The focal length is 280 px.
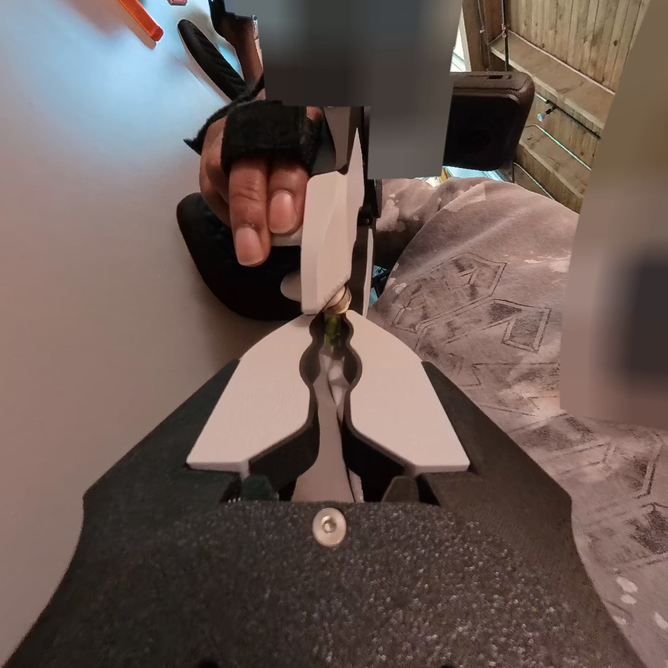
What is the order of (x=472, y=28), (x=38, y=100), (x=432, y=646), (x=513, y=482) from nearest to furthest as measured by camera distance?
(x=432, y=646) → (x=513, y=482) → (x=38, y=100) → (x=472, y=28)

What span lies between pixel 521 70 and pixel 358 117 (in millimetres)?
5573

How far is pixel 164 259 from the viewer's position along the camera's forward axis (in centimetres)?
20.0

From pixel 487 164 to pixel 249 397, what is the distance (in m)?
0.190

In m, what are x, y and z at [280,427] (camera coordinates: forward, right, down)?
(0.071, -0.014, 0.024)

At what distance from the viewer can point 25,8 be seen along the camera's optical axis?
0.203 meters

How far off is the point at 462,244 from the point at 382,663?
332 millimetres

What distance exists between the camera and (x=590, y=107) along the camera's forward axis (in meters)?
3.142

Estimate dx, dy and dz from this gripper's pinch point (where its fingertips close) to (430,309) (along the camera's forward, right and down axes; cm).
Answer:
(14.0, 9.9, -1.5)

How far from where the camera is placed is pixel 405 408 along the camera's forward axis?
0.077 meters

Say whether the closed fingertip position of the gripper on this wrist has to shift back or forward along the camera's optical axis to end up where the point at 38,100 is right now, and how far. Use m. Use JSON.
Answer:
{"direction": "forward", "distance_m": 0.031}

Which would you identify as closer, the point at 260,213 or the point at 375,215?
the point at 260,213

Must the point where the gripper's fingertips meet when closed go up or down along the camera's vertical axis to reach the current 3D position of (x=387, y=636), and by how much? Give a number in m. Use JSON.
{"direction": "down", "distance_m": 0.050}

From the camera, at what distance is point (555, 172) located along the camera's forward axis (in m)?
4.165

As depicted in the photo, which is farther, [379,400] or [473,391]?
[473,391]

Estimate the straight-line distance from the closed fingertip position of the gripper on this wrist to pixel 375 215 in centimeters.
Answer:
9.0

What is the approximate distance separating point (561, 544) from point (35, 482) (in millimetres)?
157

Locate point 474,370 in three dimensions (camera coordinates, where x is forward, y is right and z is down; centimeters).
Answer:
(24.5, 12.2, 3.2)

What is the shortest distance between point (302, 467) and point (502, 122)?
0.193 metres

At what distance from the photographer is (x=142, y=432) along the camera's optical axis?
13.6 cm

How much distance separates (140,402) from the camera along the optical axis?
0.465ft

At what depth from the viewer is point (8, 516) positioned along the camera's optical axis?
0.092 metres

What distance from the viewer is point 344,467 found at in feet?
0.851

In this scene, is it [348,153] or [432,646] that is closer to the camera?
[432,646]

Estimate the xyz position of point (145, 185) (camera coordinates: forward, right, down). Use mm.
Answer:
(219, -147, -116)

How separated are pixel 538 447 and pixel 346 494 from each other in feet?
0.510

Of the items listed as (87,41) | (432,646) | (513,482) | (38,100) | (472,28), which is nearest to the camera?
(432,646)
